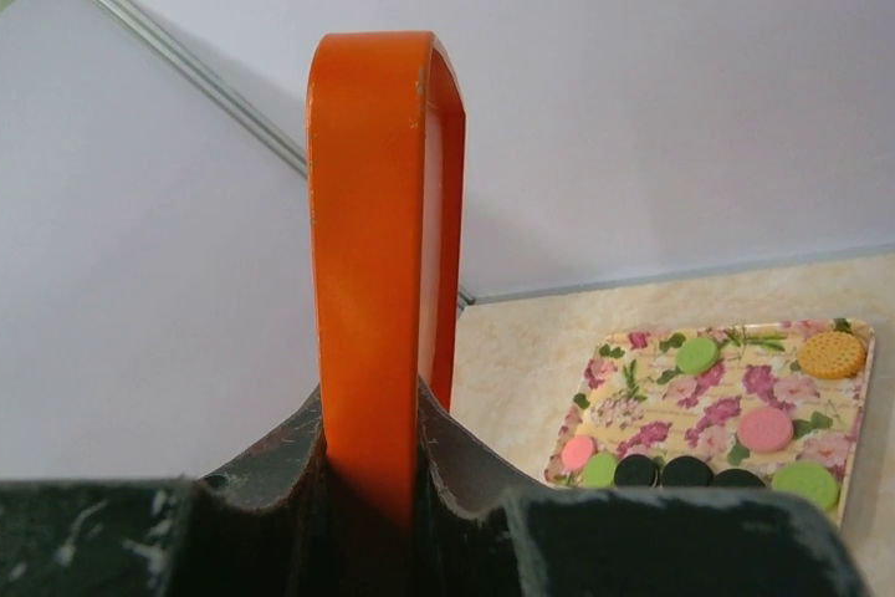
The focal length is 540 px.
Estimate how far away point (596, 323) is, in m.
0.76
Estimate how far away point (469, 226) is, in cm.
91.0
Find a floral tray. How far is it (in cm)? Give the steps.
Location: (661, 413)
Edges: (580, 386), (860, 423)
Span in pixels = sqrt((860 - 580)^2 + (423 - 386)^2) = 282 px
Actual span: about 29.3 cm
Distance = focal length * actual span / span in pixels = 540 * 29.3 / 282 = 56.1 cm
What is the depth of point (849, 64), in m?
0.41
